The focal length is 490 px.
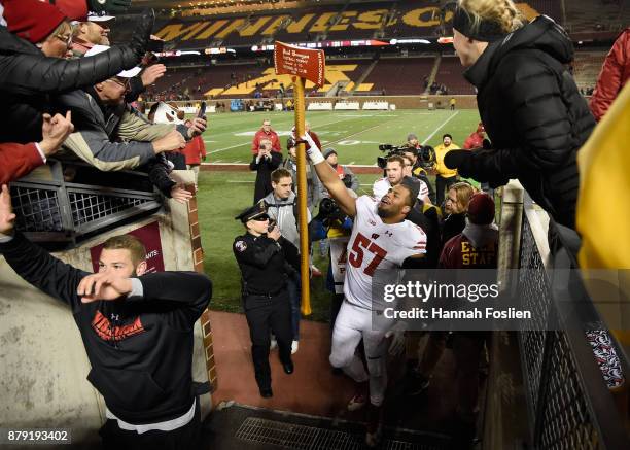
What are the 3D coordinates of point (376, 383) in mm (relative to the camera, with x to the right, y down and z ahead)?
(521, 1348, 4141)

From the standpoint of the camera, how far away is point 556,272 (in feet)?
6.78

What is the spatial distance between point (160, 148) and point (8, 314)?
1370 millimetres

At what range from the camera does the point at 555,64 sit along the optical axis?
203 cm

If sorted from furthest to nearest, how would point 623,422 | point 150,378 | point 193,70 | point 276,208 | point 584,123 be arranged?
1. point 193,70
2. point 276,208
3. point 150,378
4. point 584,123
5. point 623,422

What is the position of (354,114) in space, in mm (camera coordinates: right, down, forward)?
(2845, -7906, 34938)

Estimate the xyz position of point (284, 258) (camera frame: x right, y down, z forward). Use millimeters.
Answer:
(-301, 337, 4828)

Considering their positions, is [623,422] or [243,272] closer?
[623,422]

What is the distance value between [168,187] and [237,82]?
52.6 metres

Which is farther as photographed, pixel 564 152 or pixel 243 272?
pixel 243 272

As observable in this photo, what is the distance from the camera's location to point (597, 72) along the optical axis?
4234 centimetres

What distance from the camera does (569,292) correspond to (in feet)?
5.96

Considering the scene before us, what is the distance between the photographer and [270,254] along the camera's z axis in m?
4.53

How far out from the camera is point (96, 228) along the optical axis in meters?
3.30

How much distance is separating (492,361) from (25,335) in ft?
11.4

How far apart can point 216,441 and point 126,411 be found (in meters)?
1.62

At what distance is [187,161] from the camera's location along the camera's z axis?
11.9m

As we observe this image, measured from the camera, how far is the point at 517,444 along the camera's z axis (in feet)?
8.41

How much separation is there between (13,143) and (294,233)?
3.61 metres

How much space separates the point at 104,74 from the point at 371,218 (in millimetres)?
2438

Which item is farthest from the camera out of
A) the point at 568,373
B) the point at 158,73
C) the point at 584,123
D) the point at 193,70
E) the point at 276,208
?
the point at 193,70

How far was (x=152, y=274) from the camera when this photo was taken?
8.65ft

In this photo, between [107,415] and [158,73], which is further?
[158,73]
